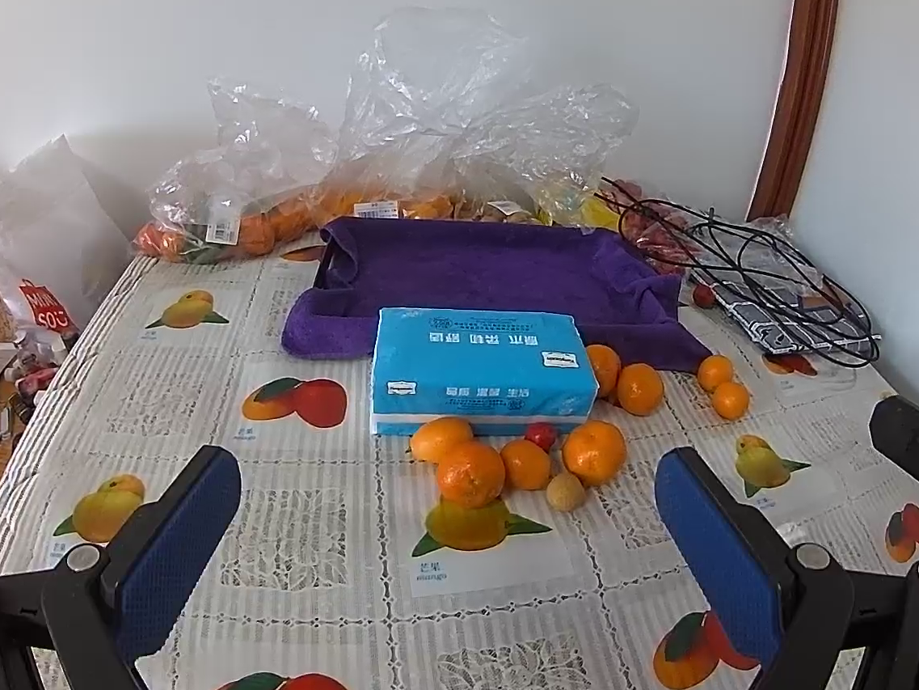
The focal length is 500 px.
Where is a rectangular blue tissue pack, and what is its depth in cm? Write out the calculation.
Position in the image: (504, 373)
Opposite edges: (372, 370), (592, 373)
Span in the image = sqrt((592 - 372)^2 + (373 - 370)^2) = 220 px
True span: about 15.3 cm
Depth = focal length * true span / span in the image = 500 * 15.3 / 220 = 34.8 cm
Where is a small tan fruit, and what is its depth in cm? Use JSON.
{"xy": [567, 493], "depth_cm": 29.7}
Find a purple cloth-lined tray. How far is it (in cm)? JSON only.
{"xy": [585, 274], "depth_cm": 56.1}
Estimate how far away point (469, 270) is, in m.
0.548
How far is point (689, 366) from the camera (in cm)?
42.8
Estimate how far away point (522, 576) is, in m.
0.258
